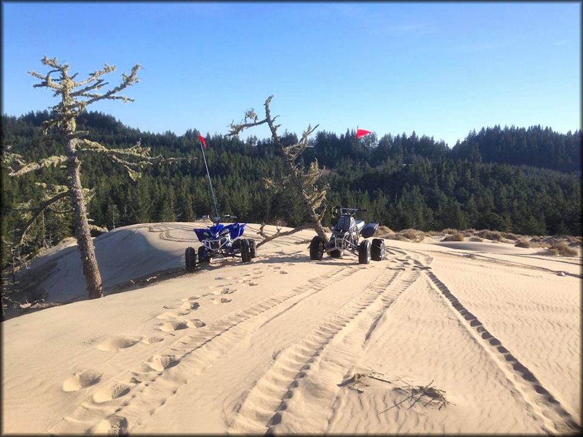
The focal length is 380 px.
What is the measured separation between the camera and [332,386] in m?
3.83

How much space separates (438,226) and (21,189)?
59468 millimetres

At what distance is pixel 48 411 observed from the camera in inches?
139

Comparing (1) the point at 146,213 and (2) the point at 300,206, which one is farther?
(1) the point at 146,213

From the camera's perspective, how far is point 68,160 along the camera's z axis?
10.0 meters

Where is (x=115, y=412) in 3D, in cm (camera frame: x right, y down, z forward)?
(-160, 177, 346)

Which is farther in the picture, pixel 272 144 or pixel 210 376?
pixel 272 144

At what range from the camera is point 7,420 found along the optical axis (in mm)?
3381

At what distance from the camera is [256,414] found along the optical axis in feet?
11.2

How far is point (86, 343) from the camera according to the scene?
5145 millimetres

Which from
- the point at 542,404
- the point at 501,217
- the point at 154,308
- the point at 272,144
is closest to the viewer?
the point at 542,404

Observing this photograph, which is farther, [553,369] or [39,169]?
[39,169]

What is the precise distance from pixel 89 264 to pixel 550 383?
35.1 ft

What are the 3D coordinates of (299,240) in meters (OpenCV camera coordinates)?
(0.42, 1.21, 21.05)

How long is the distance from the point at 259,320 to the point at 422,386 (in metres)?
2.96

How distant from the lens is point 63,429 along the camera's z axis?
3.24 metres

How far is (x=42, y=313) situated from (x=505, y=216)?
55494mm

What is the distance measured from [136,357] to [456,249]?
19266 mm

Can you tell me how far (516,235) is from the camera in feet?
110

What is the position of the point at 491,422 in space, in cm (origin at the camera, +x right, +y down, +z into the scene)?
(168, 172, 321)

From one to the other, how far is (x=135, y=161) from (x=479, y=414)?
10755mm

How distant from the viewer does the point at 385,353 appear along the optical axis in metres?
4.71

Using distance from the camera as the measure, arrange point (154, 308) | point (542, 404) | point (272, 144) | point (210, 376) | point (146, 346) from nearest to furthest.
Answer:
point (542, 404)
point (210, 376)
point (146, 346)
point (154, 308)
point (272, 144)
